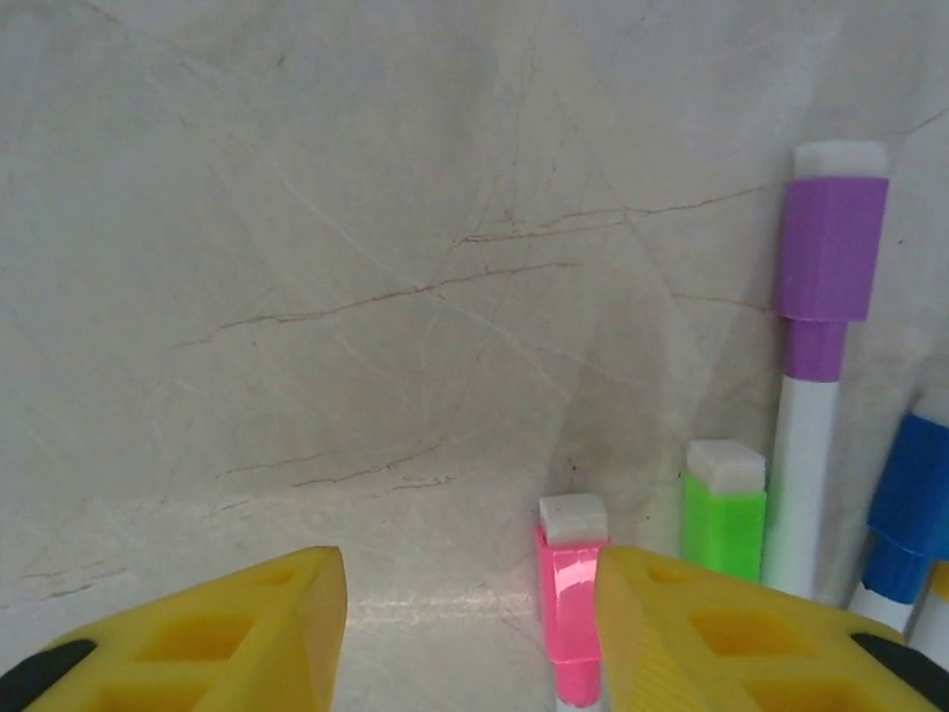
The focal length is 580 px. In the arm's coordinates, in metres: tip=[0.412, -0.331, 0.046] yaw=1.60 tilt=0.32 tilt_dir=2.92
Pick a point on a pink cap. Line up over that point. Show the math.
Pink cap: at (571, 595)
Spot straight below the gripper: (461, 523)
Error right in the image ≈ 0.020 m
Error up in the image ≈ -0.010 m
Image right, in the arm's axes = (cos(yaw), sin(yaw)) = (cos(1.60), sin(1.60)) = (-0.029, 1.000)
Image up, in the arm's axes = (-sin(yaw), cos(yaw)) = (-1.000, -0.029)
Move = error right × image right + error up × image up = 0.020 × (-0.029, 1.000) + (-0.010) × (-1.000, -0.029) = (0.009, 0.020) m
Target = tip + move = (0.412, -0.331) + (0.009, 0.020) = (0.421, -0.311) m
Length of the move = √(0.009² + 0.020²) = 0.022 m
Lined up before moving (within 0.02 m)? 0.022 ≥ 0.02, so no
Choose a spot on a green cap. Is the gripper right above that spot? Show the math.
Green cap: at (724, 513)
Spot straight below the gripper: (461, 523)
Error right in the image ≈ 0.046 m
Error up in the image ≈ 0.006 m
Image right, in the arm's axes = (cos(yaw), sin(yaw)) = (cos(1.60), sin(1.60)) = (-0.029, 1.000)
Image up, in the arm's axes = (-sin(yaw), cos(yaw)) = (-1.000, -0.029)
Move = error right × image right + error up × image up = 0.046 × (-0.029, 1.000) + 0.006 × (-1.000, -0.029) = (-0.007, 0.046) m
Target = tip + move = (0.412, -0.331) + (-0.007, 0.046) = (0.405, -0.285) m
Length of the move = √((-0.007)² + 0.046²) = 0.047 m
Lined up (within 0.02 m)? 0.047 ≥ 0.02, so no
